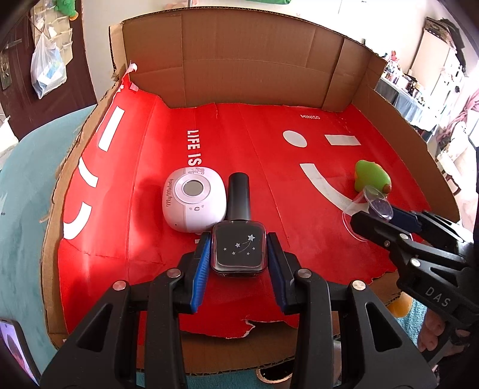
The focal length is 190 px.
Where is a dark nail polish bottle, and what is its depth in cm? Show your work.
Pixel: (238, 238)
Opposite edges: (215, 224), (262, 224)
Size in pixels = 262 - 215 = 47 px
Actual size ~ 3.0 cm
Distance from the camera = focal length * actual size / size in pixels = 190 * 3.0 / 47 = 12.1 cm
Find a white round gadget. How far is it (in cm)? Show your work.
Pixel: (193, 192)
Opposite edges: (162, 199), (226, 199)
Size in pixels = 226 - 162 = 64 px
Actual size ~ 4.4 cm
Distance from the camera = focal length * actual size / size in pixels = 190 * 4.4 / 64 = 13.1 cm
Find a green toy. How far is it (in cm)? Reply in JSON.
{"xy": [368, 173], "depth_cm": 14.9}
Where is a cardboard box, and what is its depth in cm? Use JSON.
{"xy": [193, 57], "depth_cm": 17.2}
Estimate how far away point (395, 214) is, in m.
0.12
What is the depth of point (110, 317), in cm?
4.8
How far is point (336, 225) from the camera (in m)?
0.15
